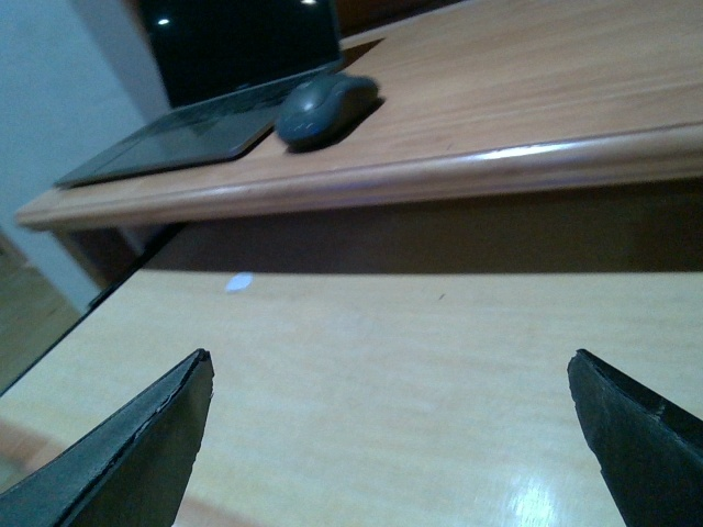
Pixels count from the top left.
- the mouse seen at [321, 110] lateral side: left
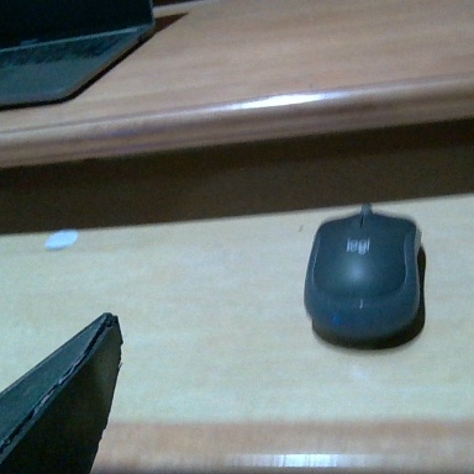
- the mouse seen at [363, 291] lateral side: right
